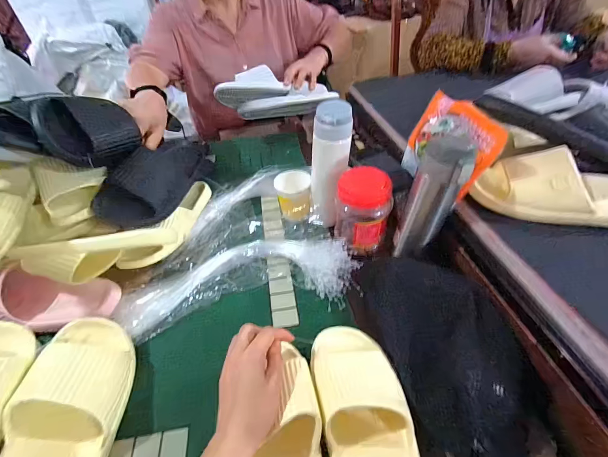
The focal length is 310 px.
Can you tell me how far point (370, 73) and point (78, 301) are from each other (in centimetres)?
194.3

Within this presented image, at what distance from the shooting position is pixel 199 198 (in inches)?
25.57

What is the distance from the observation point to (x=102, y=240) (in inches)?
18.31

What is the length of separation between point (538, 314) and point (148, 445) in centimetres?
47.9

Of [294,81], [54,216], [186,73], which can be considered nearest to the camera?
[54,216]

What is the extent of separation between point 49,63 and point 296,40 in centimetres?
202.8

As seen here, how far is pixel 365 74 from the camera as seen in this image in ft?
6.35

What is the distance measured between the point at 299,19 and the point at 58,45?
189.9cm

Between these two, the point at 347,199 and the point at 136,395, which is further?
the point at 347,199

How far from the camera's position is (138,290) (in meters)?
0.50

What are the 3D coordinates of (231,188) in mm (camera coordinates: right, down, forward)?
(-165, -91, 707)

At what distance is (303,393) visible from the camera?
34.6cm

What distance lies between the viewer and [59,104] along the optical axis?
1.459 feet

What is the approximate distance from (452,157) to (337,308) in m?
0.27

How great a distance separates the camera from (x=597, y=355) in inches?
12.19

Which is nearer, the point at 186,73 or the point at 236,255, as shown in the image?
the point at 236,255

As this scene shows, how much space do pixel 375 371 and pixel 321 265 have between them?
178 mm

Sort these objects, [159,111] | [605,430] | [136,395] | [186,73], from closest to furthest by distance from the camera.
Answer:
[605,430], [136,395], [159,111], [186,73]

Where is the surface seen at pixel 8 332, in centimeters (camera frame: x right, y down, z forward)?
(-35.3, 12.4, 37.3)

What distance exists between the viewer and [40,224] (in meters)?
0.54

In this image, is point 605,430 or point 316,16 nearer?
point 605,430

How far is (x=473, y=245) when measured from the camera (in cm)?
45.8

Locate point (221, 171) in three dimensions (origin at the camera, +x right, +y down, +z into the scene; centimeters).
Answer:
(-20.4, -14.1, 77.0)
